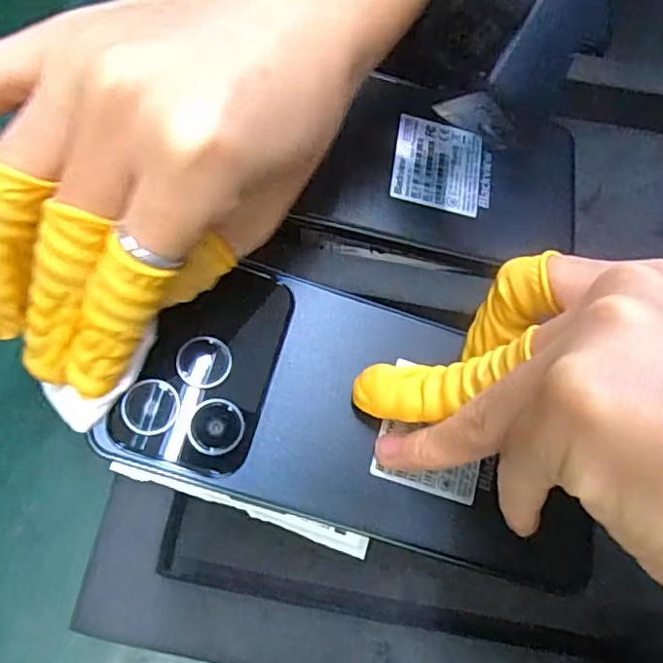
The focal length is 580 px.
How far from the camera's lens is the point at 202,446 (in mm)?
174

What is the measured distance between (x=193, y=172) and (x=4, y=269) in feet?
0.202

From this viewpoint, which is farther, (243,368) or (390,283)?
(390,283)

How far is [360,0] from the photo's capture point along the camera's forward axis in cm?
16.5

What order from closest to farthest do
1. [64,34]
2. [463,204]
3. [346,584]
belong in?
[64,34]
[346,584]
[463,204]

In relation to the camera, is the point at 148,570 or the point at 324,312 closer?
the point at 148,570

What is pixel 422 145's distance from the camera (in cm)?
23.1

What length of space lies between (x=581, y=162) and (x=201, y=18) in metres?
0.180

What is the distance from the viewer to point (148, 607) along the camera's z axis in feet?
0.548

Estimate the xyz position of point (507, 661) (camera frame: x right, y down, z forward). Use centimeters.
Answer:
(5.0, 9.4, 16.6)

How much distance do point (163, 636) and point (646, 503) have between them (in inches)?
5.22

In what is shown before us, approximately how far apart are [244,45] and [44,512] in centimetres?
16.7

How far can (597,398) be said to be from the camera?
0.110 metres

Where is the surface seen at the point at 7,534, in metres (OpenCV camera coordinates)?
(-0.113, 0.070, 0.202)

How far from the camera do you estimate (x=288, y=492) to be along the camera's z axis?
0.178m

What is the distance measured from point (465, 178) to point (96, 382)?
15.6cm

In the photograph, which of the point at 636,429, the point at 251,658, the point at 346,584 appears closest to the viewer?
the point at 636,429

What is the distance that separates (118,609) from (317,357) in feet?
0.314

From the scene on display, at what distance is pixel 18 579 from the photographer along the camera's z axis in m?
0.197

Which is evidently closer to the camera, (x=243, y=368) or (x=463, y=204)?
(x=243, y=368)

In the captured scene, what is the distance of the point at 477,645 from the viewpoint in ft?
0.547

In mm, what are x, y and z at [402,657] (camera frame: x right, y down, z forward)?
(20, 93, 166)

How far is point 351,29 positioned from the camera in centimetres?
16.3
